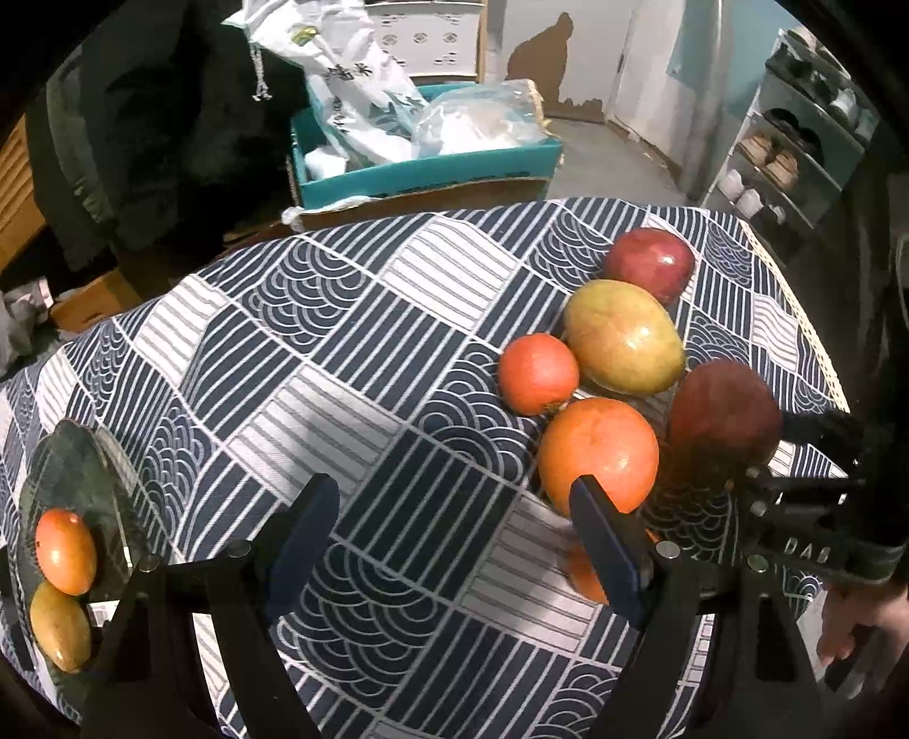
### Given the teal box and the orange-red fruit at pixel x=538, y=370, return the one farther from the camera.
Farther: the teal box

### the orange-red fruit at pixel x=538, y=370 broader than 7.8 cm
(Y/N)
N.

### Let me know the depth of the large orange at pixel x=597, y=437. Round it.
Approximately 15 cm.

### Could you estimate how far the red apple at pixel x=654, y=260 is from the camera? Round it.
It's roughly 19 cm from the lens.

